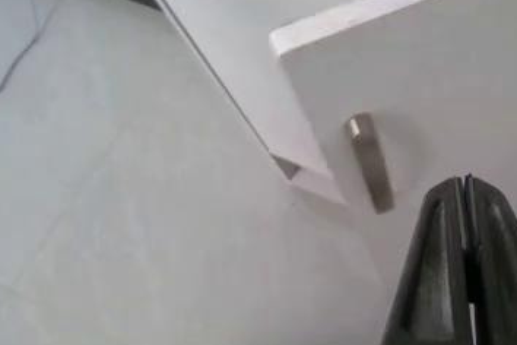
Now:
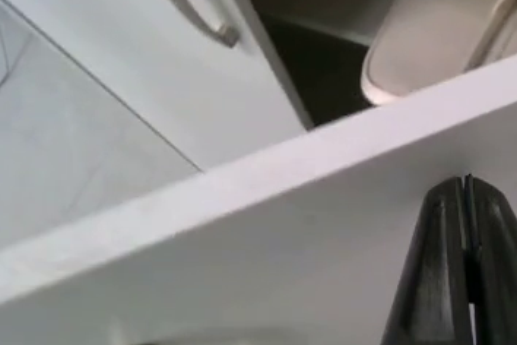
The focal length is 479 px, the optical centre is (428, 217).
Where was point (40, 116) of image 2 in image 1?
[72, 73]
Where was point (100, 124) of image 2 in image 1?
[130, 82]
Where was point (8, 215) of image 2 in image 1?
[44, 164]
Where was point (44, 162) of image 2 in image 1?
[77, 116]
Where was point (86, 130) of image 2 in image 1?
[117, 87]
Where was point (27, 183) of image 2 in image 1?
[61, 135]
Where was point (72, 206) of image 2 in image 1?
[105, 157]
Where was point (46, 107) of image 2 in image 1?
[77, 65]
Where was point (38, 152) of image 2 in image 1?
[71, 107]
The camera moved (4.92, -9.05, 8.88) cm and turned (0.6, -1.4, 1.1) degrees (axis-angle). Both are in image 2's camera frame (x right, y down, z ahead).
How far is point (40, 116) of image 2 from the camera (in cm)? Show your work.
Same point in image 1: (72, 73)
Lens distortion: small
Without the rotation = (72, 73) rotated by (-0.6, 1.4, -1.1) degrees = (88, 88)
Shift in x = 88 - 40 = 48 px
Pixels from centre = 88 - 428 = -340 px
Depth = (focal length * move right - pixels from centre * move ahead) / shift = (479 * 4.92 - (-340) * 8.88) / 48 = (2356.68 - (-3019.2)) / 48 = 5375.88 / 48 = 112.0 cm
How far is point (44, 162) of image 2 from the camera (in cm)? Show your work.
Same point in image 1: (77, 116)
Lens distortion: small
Without the rotation = (77, 116) rotated by (-0.6, 1.4, -1.1) degrees = (94, 129)
Shift in x = 94 - 44 = 50 px
Pixels from centre = 94 - 428 = -334 px
Depth = (focal length * move right - pixels from centre * move ahead) / shift = (479 * 4.92 - (-334) * 8.88) / 50 = (2356.68 - (-2965.92)) / 50 = 5322.6 / 50 = 106.5 cm
